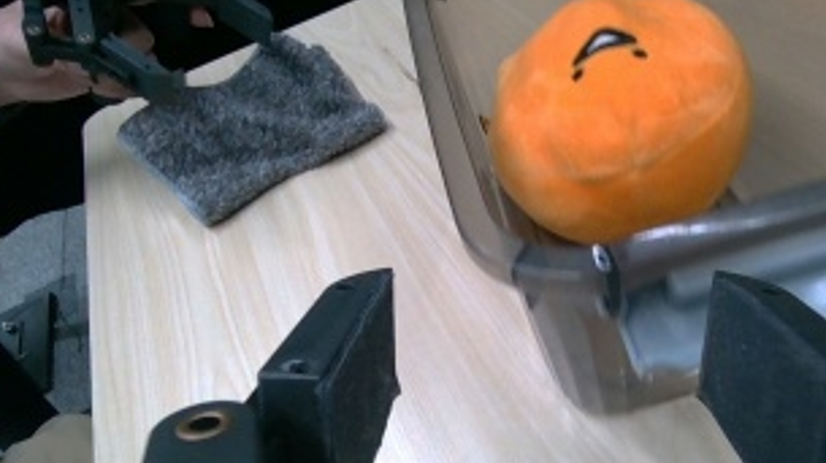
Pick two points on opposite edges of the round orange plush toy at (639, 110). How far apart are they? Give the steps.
Actual size ≈ 11.2 cm
Edge pixels: (491, 135), (748, 93)
Apparent size = sqrt((748 - 491)^2 + (135 - 93)^2) = 260 px
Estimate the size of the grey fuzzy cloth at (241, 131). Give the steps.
Actual size ≈ 14.5 cm
Edge pixels: (159, 177), (342, 76)
Apparent size = sqrt((342 - 159)^2 + (177 - 76)^2) = 209 px
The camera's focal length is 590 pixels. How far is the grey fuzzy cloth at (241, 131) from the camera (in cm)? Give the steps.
Distance = focal length * actual size / apparent size = 590 * 14.5 / 209 = 40.9 cm
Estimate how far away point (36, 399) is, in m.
0.547
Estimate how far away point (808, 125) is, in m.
0.260
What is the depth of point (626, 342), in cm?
16.8
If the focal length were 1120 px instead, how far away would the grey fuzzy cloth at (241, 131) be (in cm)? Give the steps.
Distance = focal length * actual size / apparent size = 1120 * 14.5 / 209 = 77.7 cm
